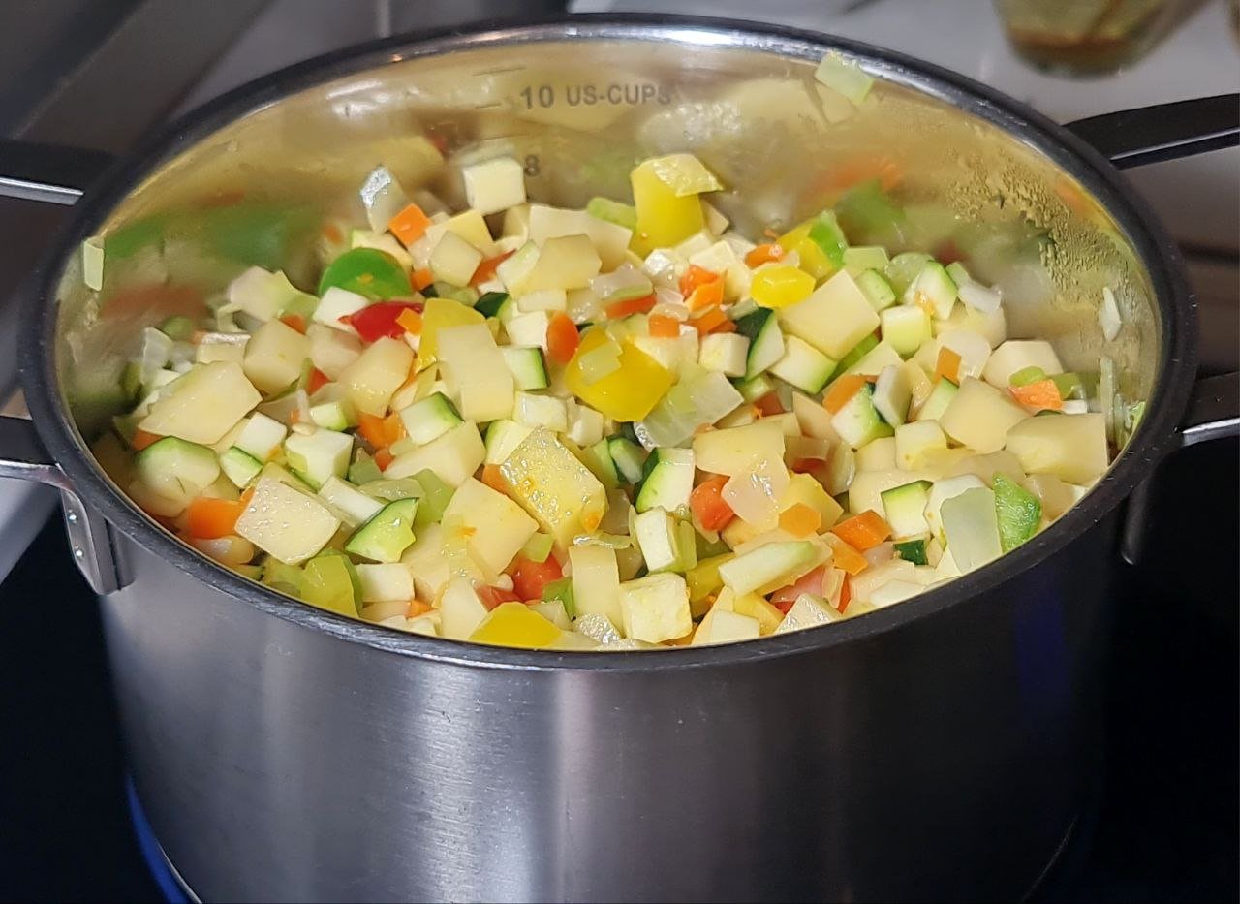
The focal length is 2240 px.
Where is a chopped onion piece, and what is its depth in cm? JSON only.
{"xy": [689, 409], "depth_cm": 46.1}
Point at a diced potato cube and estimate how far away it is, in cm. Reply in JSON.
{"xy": [202, 404], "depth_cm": 44.5}
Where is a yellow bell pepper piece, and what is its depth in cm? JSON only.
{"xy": [620, 382], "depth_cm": 45.7}
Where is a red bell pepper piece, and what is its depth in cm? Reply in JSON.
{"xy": [381, 319], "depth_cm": 47.5}
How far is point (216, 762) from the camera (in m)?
0.384
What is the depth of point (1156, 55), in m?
0.566
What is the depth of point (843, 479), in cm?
45.6
